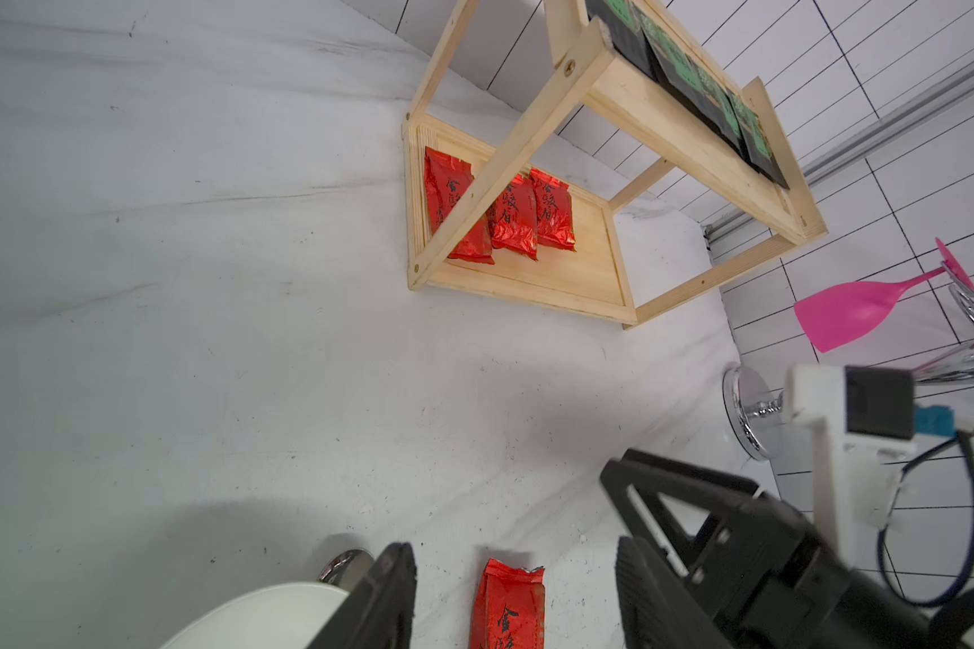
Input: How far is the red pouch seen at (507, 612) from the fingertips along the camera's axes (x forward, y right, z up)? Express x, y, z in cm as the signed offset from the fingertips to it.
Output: [17.2, 0.2, -12.9]
